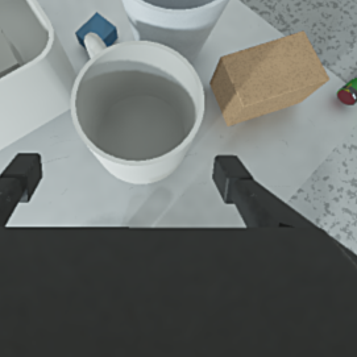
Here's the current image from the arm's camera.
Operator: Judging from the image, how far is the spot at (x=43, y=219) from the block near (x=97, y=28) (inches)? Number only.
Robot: 7.1
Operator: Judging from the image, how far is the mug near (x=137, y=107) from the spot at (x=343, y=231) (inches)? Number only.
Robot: 8.0
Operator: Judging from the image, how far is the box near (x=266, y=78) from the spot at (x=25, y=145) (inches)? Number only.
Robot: 8.5
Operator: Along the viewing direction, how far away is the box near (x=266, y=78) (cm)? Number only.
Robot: 24.7
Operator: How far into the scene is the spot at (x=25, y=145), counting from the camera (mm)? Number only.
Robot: 272
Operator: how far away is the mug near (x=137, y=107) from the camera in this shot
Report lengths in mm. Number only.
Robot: 283
